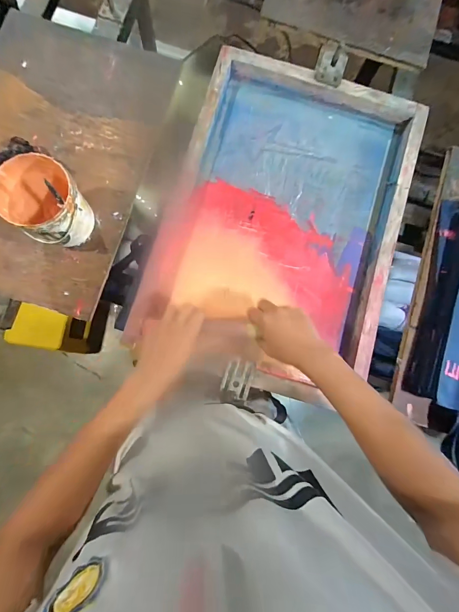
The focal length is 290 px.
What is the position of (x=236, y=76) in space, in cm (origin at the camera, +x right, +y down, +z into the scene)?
(1.6, -50.3, 64.4)

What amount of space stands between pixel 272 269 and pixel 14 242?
523mm

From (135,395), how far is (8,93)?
709 millimetres

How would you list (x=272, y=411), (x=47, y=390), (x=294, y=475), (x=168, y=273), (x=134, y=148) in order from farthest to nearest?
(x=47, y=390)
(x=134, y=148)
(x=168, y=273)
(x=272, y=411)
(x=294, y=475)

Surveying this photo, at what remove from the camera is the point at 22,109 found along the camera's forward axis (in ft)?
2.016

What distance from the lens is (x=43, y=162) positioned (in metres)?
0.502

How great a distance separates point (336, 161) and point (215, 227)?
29.9 centimetres

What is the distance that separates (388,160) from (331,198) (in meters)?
0.164

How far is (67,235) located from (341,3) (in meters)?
0.834

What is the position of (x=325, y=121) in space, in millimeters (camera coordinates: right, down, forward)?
(206, -395, 636)

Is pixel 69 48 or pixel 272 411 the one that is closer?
pixel 272 411

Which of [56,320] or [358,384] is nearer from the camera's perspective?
[358,384]

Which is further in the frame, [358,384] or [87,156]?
[87,156]

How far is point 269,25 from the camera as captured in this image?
2.329 ft

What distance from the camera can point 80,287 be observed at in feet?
1.877

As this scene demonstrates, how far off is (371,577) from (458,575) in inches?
3.82

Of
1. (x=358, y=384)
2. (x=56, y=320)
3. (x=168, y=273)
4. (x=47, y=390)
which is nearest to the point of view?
(x=358, y=384)

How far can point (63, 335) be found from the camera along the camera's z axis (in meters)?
1.194

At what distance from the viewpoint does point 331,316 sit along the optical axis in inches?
22.85

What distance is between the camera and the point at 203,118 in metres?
0.599

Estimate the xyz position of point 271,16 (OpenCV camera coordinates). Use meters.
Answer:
(0.099, -0.683, 0.698)

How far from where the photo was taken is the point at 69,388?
1670mm

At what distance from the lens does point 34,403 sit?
1.655 m
